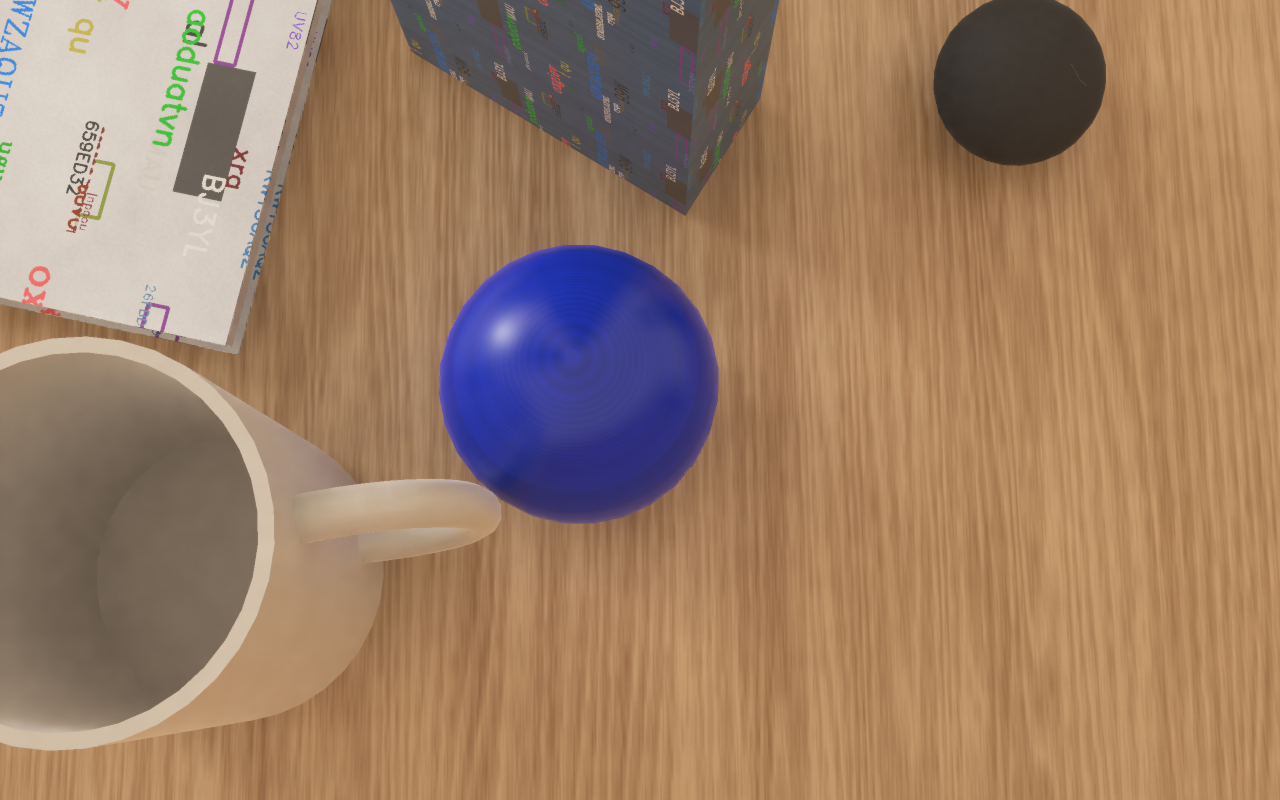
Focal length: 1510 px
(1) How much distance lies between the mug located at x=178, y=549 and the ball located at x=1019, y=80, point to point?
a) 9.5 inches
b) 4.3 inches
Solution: a)
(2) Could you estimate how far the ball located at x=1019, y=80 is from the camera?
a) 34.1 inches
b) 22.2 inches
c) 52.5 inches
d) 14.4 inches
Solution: d)
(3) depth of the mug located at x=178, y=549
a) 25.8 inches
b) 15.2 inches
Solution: b)
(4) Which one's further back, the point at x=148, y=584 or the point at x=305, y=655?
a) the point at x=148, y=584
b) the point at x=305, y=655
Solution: a)
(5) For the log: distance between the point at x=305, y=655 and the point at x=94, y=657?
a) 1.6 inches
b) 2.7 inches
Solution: b)
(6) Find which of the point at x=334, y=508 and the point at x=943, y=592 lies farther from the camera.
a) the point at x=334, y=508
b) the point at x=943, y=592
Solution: b)
